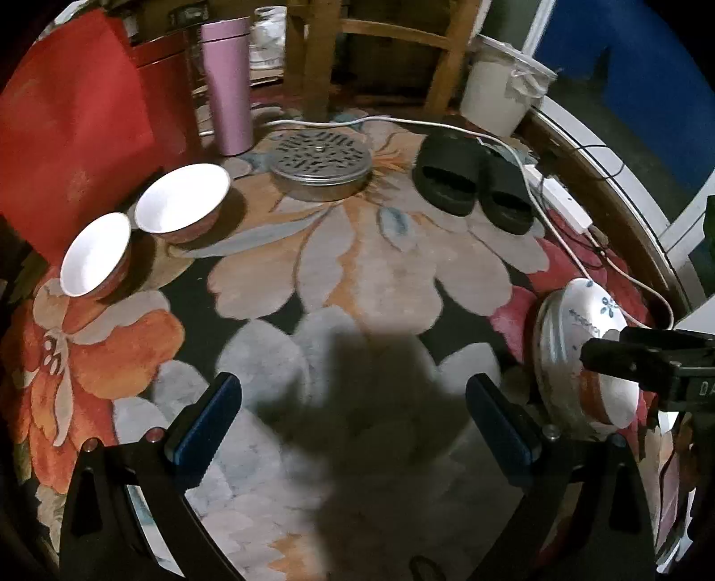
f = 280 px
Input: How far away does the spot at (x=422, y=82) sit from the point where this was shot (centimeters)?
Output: 58.9 cm.
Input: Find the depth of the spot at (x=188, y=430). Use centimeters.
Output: The spot at (x=188, y=430) sits about 6.8 cm away.
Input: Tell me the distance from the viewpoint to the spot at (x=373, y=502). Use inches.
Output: 7.0 in.
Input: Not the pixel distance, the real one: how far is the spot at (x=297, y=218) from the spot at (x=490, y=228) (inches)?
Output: I get 10.3 in.
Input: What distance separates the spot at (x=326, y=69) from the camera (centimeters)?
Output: The spot at (x=326, y=69) sits about 32.6 cm away.
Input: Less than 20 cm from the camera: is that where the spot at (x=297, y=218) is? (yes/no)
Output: No.
